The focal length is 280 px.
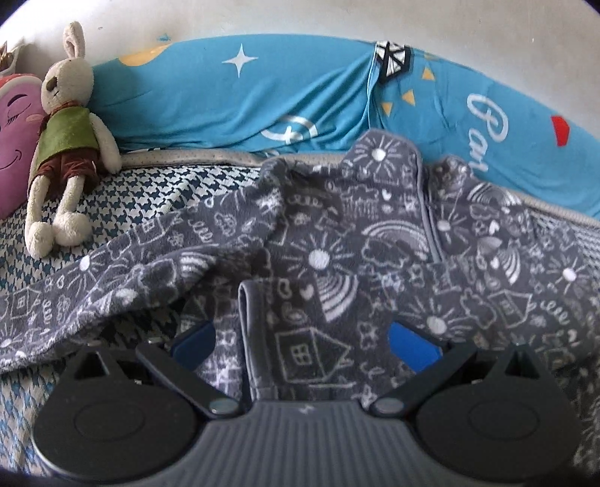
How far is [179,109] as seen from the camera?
0.329 m

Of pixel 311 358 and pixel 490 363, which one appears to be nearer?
pixel 490 363

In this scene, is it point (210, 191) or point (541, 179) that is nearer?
point (210, 191)

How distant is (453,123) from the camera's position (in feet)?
1.031

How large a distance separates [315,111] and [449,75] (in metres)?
0.199

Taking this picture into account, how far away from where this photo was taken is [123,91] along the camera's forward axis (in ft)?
1.014

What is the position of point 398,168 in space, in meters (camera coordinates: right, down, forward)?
(0.093, -0.091, 0.262)

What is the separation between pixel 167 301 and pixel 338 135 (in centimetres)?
28.9

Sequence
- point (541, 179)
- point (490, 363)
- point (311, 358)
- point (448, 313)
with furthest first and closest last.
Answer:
point (541, 179) > point (448, 313) > point (311, 358) > point (490, 363)

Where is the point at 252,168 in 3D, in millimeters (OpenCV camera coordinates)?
(-67, -114, 338)

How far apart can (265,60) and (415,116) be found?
0.212m

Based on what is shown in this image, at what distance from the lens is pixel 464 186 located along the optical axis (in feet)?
0.907

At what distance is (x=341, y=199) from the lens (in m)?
0.274

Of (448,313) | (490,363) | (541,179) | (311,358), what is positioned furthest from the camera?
(541,179)

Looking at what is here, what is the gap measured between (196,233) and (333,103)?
0.773ft

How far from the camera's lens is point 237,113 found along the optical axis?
333 millimetres

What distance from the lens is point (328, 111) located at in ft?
1.063

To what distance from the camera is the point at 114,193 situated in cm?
29.0

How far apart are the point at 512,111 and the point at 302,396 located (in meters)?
0.456

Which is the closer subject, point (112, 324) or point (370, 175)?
point (112, 324)

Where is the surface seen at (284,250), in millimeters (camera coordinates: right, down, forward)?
(-17, -6, 216)

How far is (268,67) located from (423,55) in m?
0.214

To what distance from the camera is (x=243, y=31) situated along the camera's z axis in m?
0.322
